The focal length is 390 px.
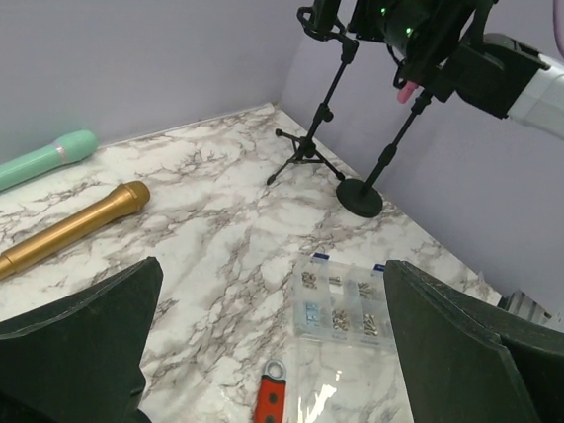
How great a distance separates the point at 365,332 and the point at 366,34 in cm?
42.9

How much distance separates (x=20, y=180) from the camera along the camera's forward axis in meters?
0.581

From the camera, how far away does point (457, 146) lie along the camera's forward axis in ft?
2.624

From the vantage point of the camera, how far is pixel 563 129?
0.356 meters

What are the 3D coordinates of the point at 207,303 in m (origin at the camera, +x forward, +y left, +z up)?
(0.558, 0.107, -0.134)

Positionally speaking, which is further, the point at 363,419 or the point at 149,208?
the point at 149,208

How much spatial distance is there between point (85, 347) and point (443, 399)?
0.089 meters

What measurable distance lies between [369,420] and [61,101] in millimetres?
654

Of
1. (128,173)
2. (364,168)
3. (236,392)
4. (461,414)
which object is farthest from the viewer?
(364,168)

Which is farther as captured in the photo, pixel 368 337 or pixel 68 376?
pixel 368 337

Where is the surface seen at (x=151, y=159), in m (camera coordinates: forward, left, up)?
(0.726, 0.242, 0.096)

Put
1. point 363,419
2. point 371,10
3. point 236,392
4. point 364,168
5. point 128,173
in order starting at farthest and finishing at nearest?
point 364,168 → point 128,173 → point 363,419 → point 236,392 → point 371,10

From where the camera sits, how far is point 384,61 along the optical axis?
0.840 metres

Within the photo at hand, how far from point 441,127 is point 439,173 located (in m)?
0.099

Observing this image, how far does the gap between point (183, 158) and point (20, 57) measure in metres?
0.301

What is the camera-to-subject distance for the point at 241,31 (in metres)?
0.782

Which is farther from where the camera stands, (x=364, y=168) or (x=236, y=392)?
(x=364, y=168)

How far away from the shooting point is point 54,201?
591mm

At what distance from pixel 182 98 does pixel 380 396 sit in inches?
25.65

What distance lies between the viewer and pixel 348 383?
0.544 metres

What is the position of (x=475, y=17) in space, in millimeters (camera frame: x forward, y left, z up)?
(345, -174, 174)

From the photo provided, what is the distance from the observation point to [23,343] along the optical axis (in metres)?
0.074

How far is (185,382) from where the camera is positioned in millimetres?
473
